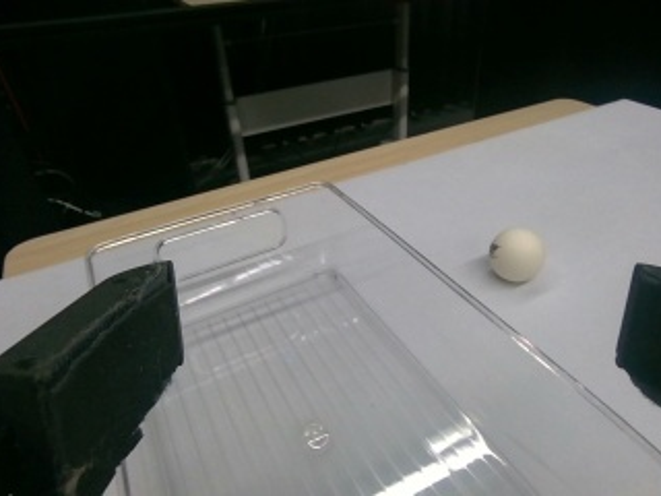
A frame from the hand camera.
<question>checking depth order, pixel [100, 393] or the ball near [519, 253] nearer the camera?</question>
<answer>pixel [100, 393]</answer>
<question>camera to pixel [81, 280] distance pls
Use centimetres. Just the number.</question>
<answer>38.3</answer>
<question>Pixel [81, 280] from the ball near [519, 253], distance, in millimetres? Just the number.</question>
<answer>348</answer>
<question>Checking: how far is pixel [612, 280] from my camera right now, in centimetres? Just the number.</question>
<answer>33.3</answer>
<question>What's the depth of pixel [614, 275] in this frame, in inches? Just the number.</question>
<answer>13.3</answer>
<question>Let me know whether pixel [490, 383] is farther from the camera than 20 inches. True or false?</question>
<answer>false</answer>
